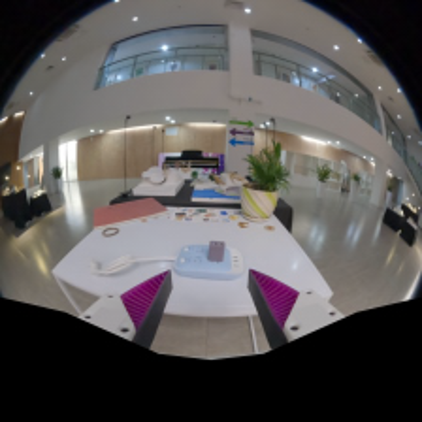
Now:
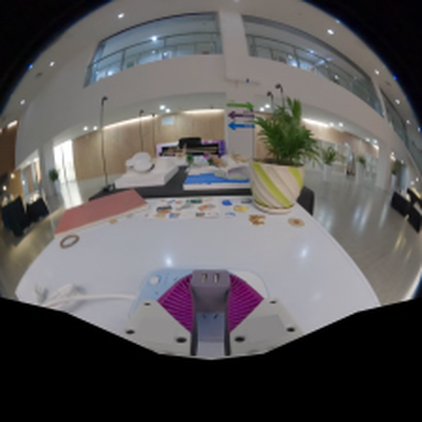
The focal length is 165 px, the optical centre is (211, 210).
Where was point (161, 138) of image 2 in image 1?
[164, 147]
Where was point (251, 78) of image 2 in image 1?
[254, 97]
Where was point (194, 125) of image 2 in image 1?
[197, 137]
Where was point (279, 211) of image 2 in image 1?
[258, 220]
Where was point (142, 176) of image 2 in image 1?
[156, 187]
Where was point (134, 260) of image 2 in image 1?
[168, 243]
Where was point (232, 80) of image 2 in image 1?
[236, 97]
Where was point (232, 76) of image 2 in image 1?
[236, 94]
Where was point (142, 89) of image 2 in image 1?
[150, 99]
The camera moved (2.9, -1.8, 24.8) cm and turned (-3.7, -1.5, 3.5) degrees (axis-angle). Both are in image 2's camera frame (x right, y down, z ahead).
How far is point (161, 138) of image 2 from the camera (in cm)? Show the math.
Match in image 1: (164, 147)
Lens distortion: too large to triangulate
Depth ≈ 536.7 cm
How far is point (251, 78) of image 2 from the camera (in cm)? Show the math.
Match in image 1: (254, 97)
Lens distortion: too large to triangulate
Depth ≈ 264.4 cm
